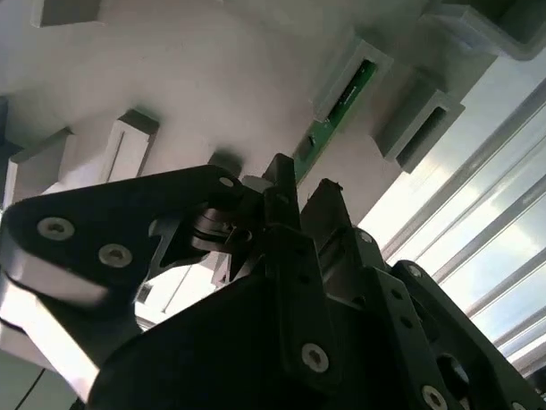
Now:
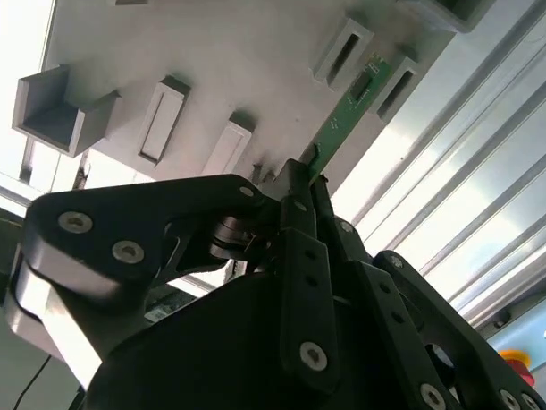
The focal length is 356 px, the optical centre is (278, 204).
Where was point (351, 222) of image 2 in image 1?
hidden
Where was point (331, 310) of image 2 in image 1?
on the gripper
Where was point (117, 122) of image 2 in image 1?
[71, 164]
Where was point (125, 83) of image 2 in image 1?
[78, 118]
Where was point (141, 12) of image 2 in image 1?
[91, 30]
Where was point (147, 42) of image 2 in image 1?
[102, 68]
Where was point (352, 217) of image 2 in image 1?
hidden
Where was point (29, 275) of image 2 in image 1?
on the gripper
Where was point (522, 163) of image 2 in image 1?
out of view
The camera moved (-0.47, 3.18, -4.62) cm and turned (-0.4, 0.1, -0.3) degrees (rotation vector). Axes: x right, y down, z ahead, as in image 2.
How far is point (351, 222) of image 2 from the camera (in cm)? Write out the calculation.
Match in image 1: hidden, so can't triangulate
Estimated depth ≈ 27.8 cm
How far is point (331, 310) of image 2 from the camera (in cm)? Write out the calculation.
Match in image 1: it moves with the camera, so can't triangulate
Estimated depth ≈ 8.0 cm
